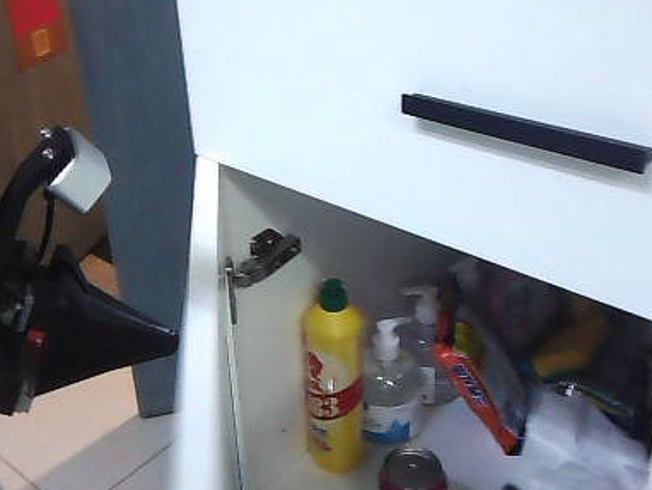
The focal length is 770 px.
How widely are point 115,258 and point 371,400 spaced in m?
0.788

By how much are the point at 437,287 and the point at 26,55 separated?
1.304 metres

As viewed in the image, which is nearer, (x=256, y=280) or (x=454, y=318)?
(x=256, y=280)

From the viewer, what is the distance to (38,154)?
0.352 m

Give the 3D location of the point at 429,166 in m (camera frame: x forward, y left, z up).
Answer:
(0.485, -0.065, 0.049)

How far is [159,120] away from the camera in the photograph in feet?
4.305

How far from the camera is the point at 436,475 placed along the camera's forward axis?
2.383 feet

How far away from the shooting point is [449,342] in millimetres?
874

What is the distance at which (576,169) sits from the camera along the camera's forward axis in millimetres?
417

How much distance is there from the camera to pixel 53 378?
39.5 centimetres

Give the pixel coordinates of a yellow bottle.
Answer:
(333, 378)

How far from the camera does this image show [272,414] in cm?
82.9

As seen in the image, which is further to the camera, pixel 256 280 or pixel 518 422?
pixel 518 422

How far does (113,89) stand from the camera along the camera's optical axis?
1293 mm

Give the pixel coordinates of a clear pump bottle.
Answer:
(393, 378)

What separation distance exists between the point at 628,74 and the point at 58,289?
300 millimetres

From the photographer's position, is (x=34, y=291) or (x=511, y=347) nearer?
(x=34, y=291)

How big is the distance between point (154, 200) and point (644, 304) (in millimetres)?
1104

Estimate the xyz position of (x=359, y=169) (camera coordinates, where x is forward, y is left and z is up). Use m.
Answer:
(0.529, -0.023, 0.052)
